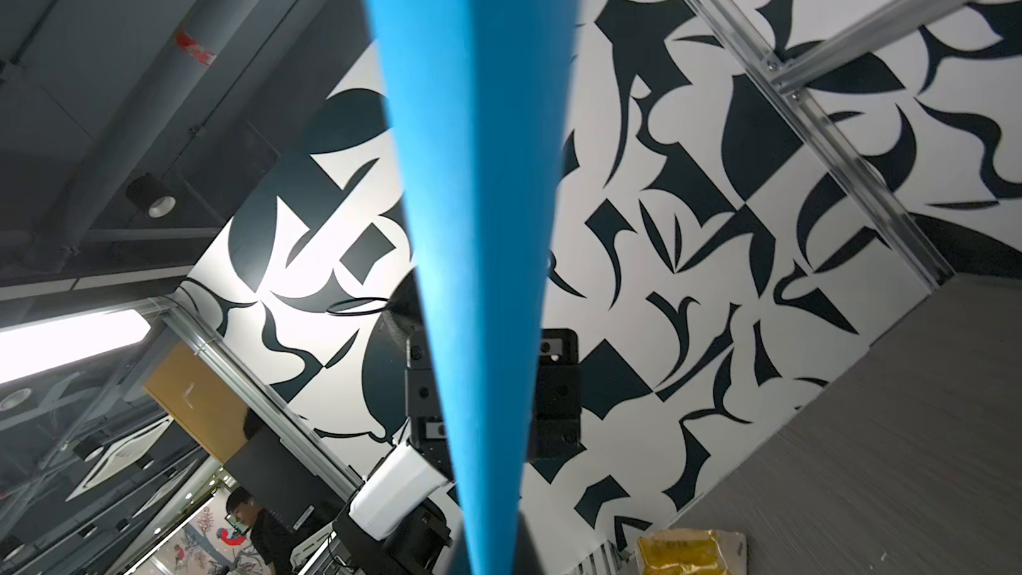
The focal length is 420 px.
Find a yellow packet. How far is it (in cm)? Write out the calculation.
Position in the image: (689, 560)
Edges: (638, 564), (746, 564)
Apparent size = 746 - 638 = 108 px
True size ≈ 15.7 cm
Distance = focal length * true size / apparent size = 420 * 15.7 / 108 = 61.1 cm
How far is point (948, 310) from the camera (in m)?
0.623
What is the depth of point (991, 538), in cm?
41.5
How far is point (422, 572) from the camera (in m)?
0.482
